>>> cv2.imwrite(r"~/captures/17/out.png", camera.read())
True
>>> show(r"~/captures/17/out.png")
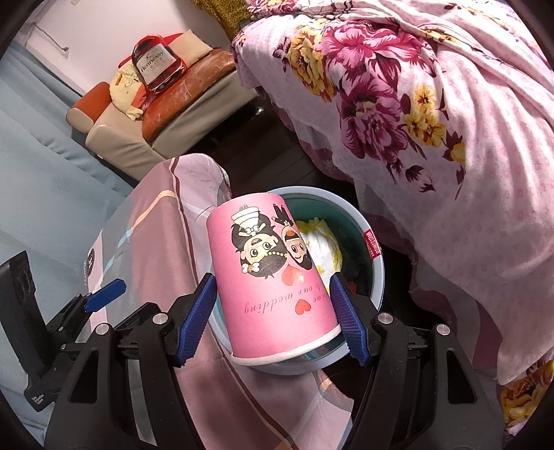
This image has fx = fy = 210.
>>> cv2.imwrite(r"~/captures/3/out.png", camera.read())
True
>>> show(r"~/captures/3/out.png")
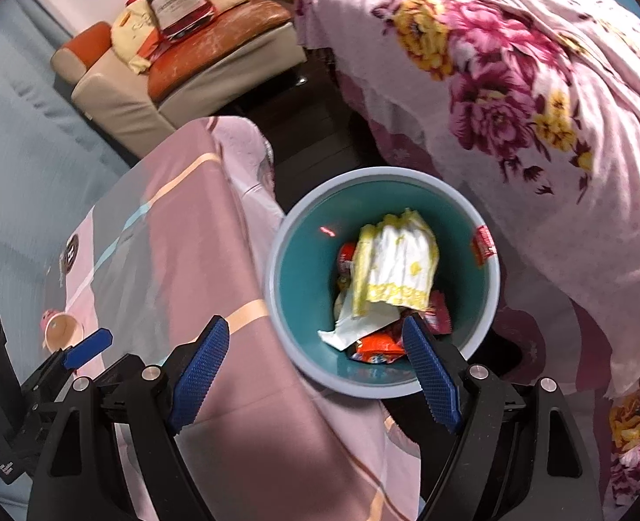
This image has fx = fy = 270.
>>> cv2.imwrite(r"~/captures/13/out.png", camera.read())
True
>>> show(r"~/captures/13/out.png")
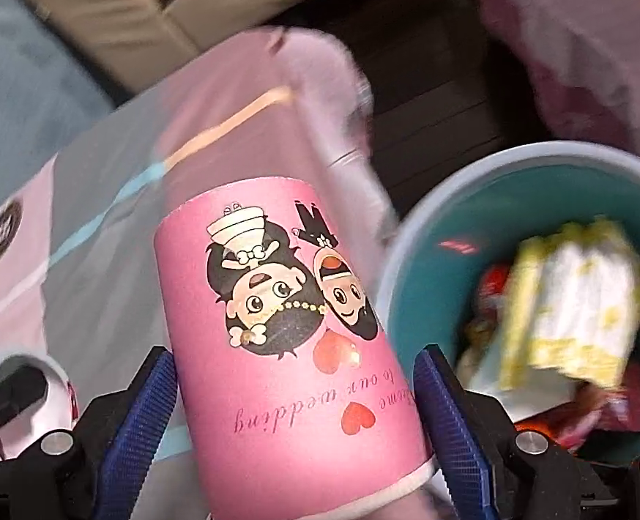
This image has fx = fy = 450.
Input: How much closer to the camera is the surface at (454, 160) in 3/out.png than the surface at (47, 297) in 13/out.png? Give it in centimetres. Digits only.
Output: 4.8
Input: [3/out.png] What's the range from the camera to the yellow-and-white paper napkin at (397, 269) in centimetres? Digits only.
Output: 30.0
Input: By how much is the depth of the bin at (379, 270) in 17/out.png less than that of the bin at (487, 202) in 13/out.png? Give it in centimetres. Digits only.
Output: 10.9
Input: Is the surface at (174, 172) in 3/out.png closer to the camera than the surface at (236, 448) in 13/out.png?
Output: No
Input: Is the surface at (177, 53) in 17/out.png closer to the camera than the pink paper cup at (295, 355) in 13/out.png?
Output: No
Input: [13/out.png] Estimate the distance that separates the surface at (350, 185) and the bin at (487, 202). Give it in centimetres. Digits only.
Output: 13.2
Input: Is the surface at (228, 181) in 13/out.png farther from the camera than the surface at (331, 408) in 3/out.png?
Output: Yes
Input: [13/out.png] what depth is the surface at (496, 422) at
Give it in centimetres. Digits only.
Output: 8.2
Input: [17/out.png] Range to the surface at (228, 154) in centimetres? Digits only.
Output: 116.5
